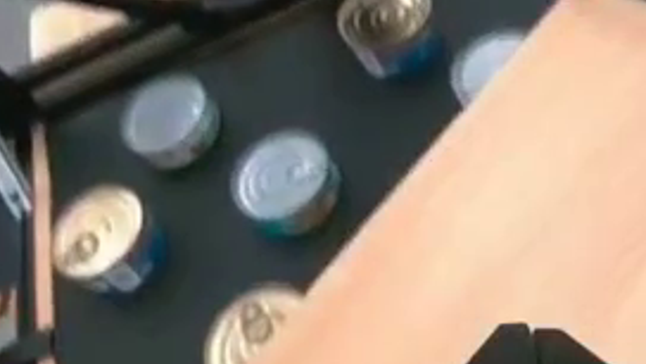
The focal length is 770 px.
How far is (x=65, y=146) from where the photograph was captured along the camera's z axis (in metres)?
0.828

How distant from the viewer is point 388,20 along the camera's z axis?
2.249 ft

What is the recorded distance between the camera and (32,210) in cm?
79.1

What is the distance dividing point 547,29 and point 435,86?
212 millimetres

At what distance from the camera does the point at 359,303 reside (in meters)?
0.417

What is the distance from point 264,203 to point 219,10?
0.841 feet

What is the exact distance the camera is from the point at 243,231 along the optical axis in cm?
67.6

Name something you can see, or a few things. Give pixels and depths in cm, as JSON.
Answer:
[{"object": "shelf", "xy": [580, 196], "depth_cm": 39.8}]

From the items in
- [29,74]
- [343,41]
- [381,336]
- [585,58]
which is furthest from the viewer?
[29,74]

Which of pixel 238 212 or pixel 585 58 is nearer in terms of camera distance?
pixel 585 58

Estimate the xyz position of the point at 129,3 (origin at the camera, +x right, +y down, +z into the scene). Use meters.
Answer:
(-0.177, -0.167, 0.777)

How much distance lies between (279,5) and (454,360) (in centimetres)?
52.0

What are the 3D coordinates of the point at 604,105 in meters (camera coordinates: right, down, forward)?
(0.161, -0.044, 0.423)

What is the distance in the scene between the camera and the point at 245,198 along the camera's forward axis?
2.134 feet

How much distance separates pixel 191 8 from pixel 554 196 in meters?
0.498

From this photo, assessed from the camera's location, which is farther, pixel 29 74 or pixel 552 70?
pixel 29 74

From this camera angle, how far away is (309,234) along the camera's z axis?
64.6 centimetres

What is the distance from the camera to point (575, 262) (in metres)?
0.379
